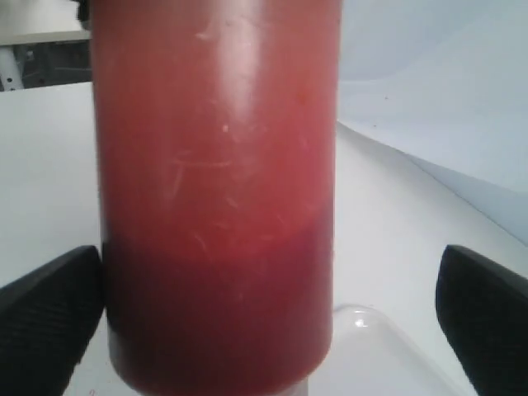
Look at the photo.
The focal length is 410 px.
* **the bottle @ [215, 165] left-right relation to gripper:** left
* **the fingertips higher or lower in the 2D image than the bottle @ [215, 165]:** lower
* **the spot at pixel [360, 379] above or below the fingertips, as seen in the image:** below
